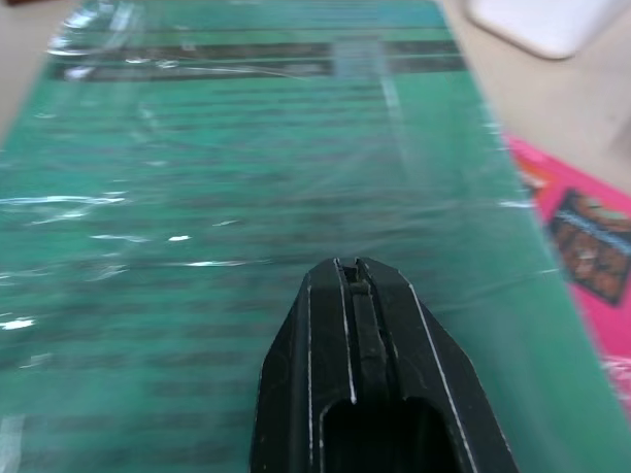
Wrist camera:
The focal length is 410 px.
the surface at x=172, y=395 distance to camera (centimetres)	8.6
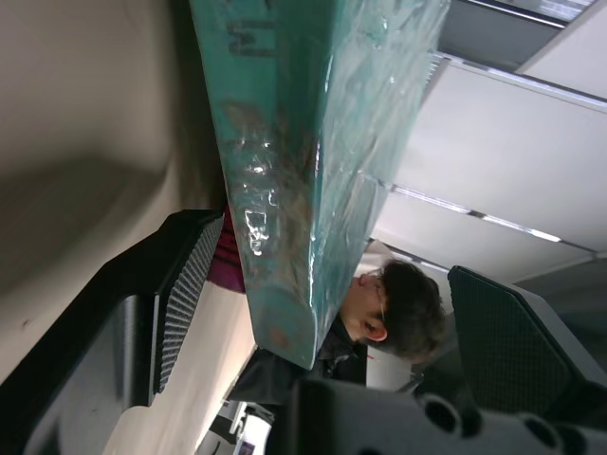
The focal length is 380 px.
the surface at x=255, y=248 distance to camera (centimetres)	11.1
